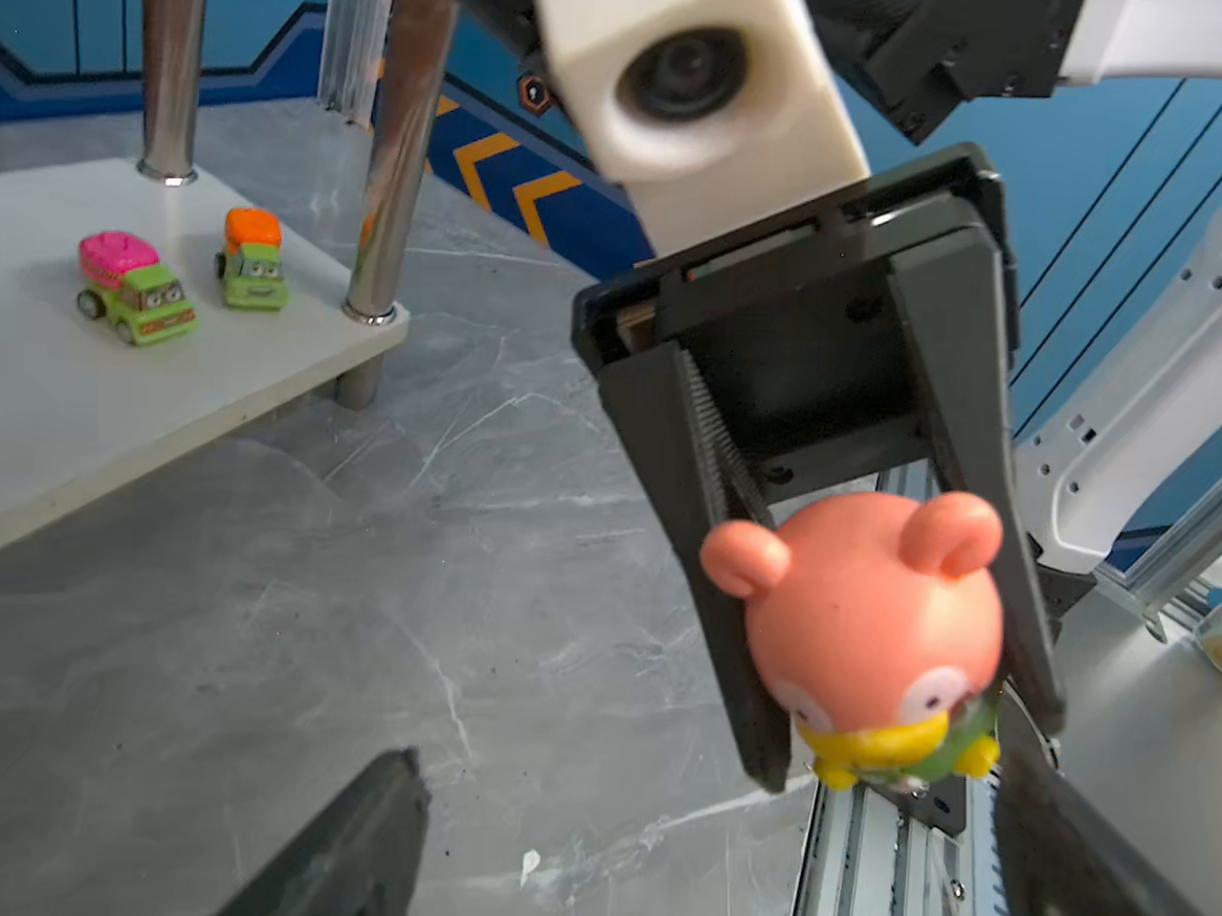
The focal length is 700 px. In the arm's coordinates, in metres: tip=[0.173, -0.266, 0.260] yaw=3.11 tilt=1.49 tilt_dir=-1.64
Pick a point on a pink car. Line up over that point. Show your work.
Pink car: pixel (135, 290)
Spot straight below the gripper: below the image
Error right in the image ≈ -0.222 m
Error up in the image ≈ 0.248 m
Image right, in the arm's axes = (cos(yaw), sin(yaw)) = (cos(3.11), sin(3.11)) = (-1.000, 0.032)
Image up, in the arm's axes = (-sin(yaw), cos(yaw)) = (-0.032, -1.000)
Move = error right × image right + error up × image up = -0.222 × (-1.000, 0.032) + 0.248 × (-0.032, -1.000) = (0.214, -0.255) m
New position = tip + move = (0.173, -0.266) + (0.214, -0.255) = (0.387, -0.521) m
Distance to move = √(0.214² + (-0.255)²) = 0.333 m
Lined up before moving (within 0.02 m)? 0.333 ≥ 0.02, so no
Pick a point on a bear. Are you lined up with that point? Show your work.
Bear: pixel (862, 630)
Spot straight below the gripper: below the image
Error right in the image ≈ 0.017 m
Error up in the image ≈ 0.016 m
Image right, in the arm's axes = (cos(yaw), sin(yaw)) = (cos(3.11), sin(3.11)) = (-1.000, 0.032)
Image up, in the arm's axes = (-sin(yaw), cos(yaw)) = (-0.032, -1.000)
Move = error right × image right + error up × image up = 0.017 × (-1.000, 0.032) + 0.016 × (-0.032, -1.000) = (-0.018, -0.015) m
New position = tip + move = (0.173, -0.266) + (-0.018, -0.015) = (0.155, -0.281) m
Distance to move = √((-0.018)² + (-0.015)²) = 0.023 m
Lined up (within 0.02 m)? 0.023 ≥ 0.02, so no
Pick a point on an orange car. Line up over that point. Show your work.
Orange car: pixel (251, 265)
Spot straight below the gripper: below the image
Error right in the image ≈ -0.198 m
Error up in the image ≈ 0.301 m
Image right, in the arm's axes = (cos(yaw), sin(yaw)) = (cos(3.11), sin(3.11)) = (-1.000, 0.032)
Image up, in the arm's axes = (-sin(yaw), cos(yaw)) = (-0.032, -1.000)
Move = error right × image right + error up × image up = -0.198 × (-1.000, 0.032) + 0.301 × (-0.032, -1.000) = (0.188, -0.307) m
New position = tip + move = (0.173, -0.266) + (0.188, -0.307) = (0.361, -0.573) m
Distance to move = √(0.188² + (-0.307)²) = 0.360 m
Lined up before moving (within 0.02 m)? 0.360 ≥ 0.02, so no
